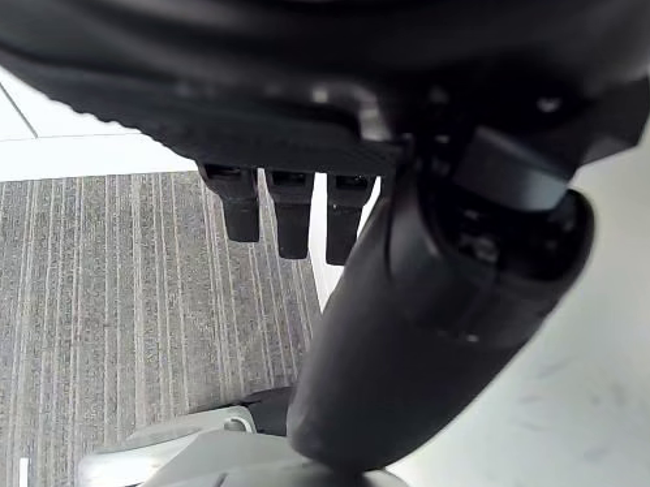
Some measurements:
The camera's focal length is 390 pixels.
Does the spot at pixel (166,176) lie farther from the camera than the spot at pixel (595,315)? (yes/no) Yes
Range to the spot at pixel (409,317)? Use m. 0.054 m
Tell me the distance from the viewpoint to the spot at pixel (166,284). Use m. 0.671 m
